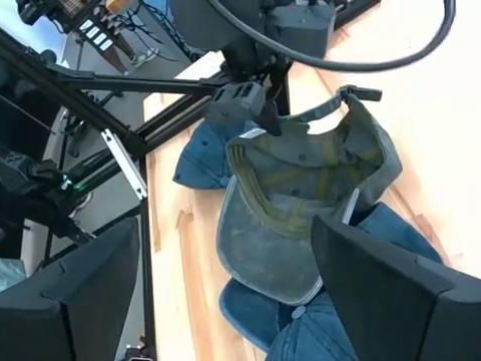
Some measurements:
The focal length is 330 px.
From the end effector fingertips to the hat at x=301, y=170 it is 33.3 cm.
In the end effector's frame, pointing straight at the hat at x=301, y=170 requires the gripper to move down.
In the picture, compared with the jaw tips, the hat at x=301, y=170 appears higher.
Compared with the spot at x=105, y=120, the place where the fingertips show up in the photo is lower.
